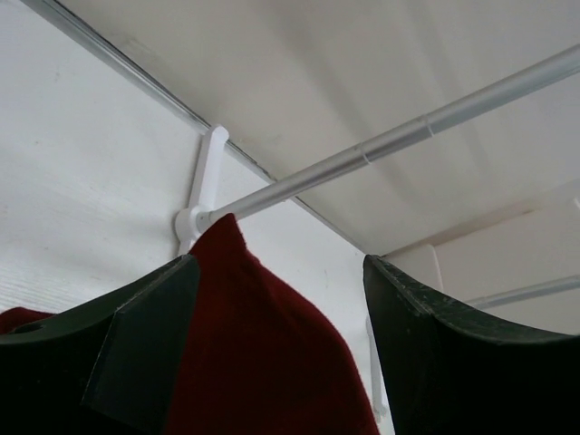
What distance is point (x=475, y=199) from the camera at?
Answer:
32.2 in
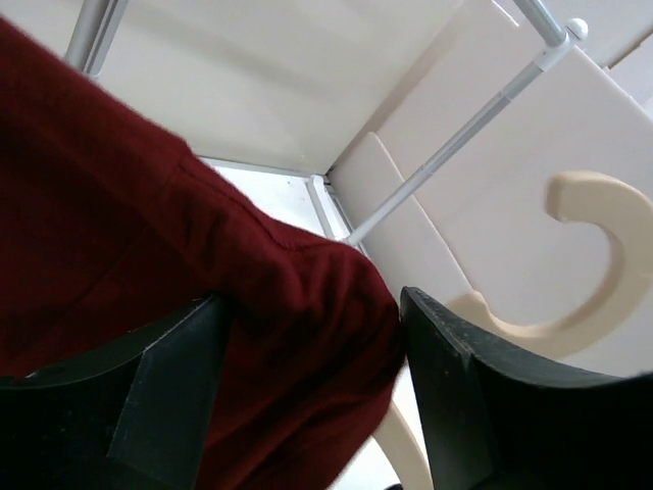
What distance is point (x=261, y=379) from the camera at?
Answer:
5.5 in
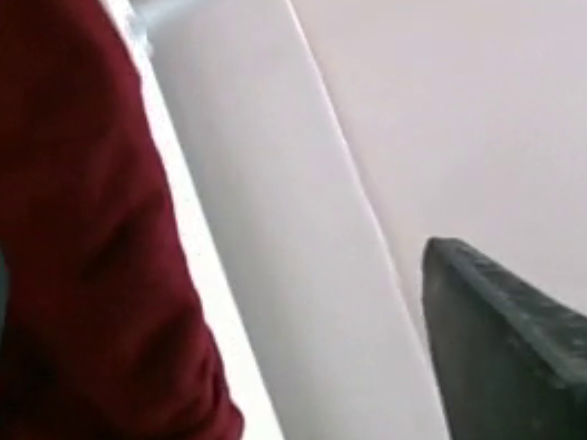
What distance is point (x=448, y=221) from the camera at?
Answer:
33.0 in
